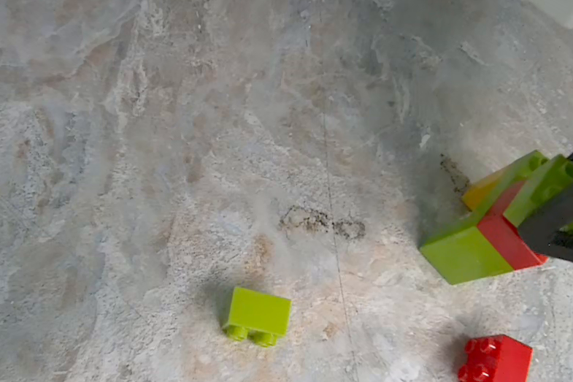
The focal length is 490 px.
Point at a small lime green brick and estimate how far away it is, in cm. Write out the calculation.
Position in the image: (257, 320)
Opposite edges: (229, 311), (287, 326)
Size in pixels = sqrt((287 - 229)^2 + (326 - 311)^2) = 60 px
Real size ≈ 3.2 cm
Depth = focal length * real size / size in pixels = 490 * 3.2 / 60 = 26.1 cm
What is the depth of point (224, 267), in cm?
29.3
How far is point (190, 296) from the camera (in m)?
0.286
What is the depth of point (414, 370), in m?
0.301
